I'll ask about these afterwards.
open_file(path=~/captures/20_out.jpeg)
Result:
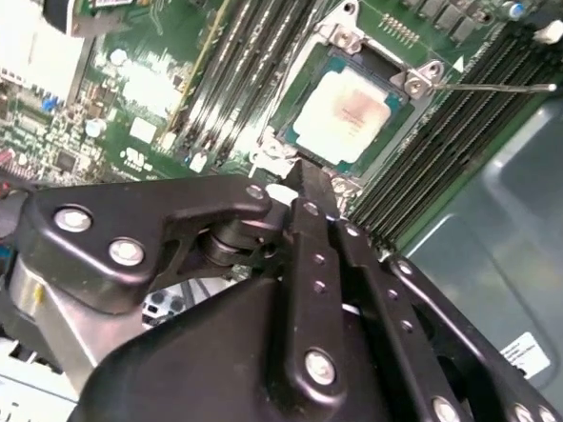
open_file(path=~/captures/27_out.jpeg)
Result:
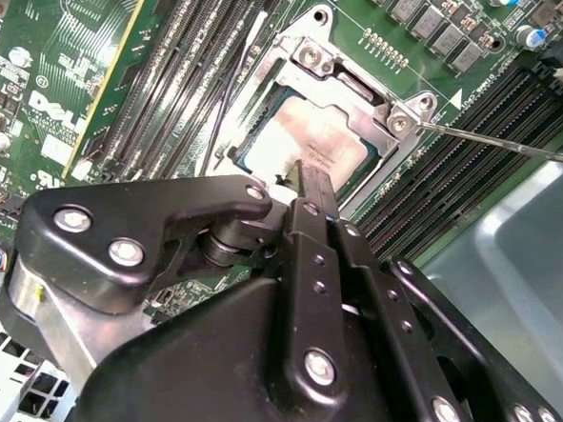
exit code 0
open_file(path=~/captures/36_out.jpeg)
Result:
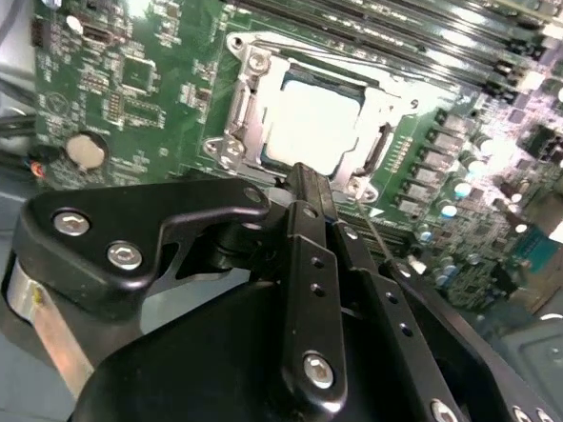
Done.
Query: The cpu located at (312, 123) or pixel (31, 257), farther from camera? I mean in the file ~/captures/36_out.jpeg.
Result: That would be the cpu located at (312, 123).
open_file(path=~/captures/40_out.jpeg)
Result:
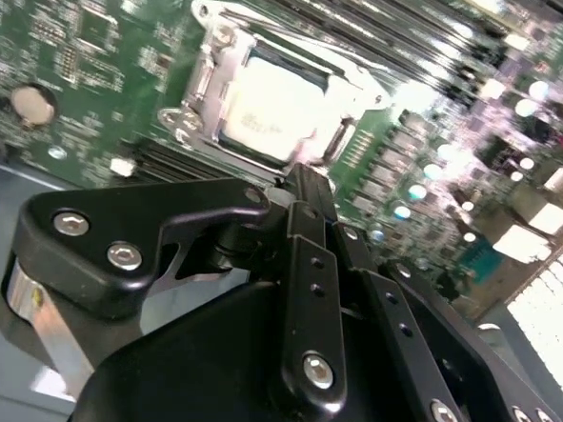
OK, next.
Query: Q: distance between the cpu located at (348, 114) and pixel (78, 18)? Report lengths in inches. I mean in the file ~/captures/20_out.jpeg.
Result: Estimated: 5.2 in.
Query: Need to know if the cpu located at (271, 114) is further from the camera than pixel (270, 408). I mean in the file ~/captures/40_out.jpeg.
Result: yes
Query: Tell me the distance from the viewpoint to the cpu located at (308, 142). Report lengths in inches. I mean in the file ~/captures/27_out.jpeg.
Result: 6.4 in from the camera.
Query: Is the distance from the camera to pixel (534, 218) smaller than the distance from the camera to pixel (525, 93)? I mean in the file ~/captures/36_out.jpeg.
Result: no
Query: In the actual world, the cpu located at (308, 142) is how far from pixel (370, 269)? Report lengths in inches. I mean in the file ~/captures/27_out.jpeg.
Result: It's about 3.0 in.
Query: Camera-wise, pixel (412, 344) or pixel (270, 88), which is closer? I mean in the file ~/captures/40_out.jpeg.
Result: Pixel (412, 344) is closest.
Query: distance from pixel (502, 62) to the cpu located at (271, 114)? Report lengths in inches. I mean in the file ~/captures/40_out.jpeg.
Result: It comes to 4.2 in.
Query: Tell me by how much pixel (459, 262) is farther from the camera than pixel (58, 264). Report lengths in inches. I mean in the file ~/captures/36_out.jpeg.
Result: About 7.0 in further away.
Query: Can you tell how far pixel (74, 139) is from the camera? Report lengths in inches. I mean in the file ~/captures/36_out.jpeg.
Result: About 8.0 in from the camera.
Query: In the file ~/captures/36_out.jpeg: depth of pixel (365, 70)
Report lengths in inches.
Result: About 7.3 in.
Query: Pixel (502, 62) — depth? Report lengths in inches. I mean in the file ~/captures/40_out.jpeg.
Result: Approximately 6.5 in.
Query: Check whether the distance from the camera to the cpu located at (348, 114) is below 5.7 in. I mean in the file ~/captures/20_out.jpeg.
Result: no
